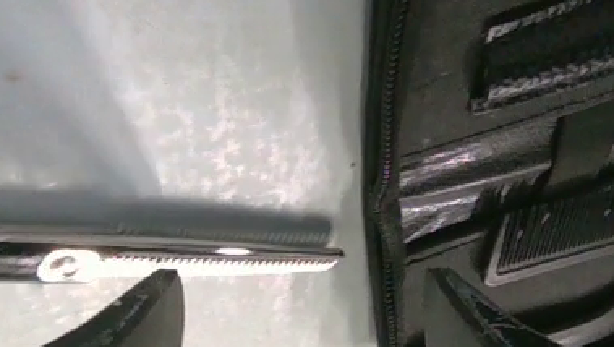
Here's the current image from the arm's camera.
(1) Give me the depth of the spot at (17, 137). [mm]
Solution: ~120 millimeters
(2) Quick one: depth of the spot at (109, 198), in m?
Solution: ~0.139 meters
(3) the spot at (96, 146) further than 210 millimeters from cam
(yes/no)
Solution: no
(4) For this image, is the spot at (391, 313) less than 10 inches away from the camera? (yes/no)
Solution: yes
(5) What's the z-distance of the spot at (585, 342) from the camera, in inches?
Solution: ~9.1 inches
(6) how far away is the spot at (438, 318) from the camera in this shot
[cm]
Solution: ~12.7 centimeters
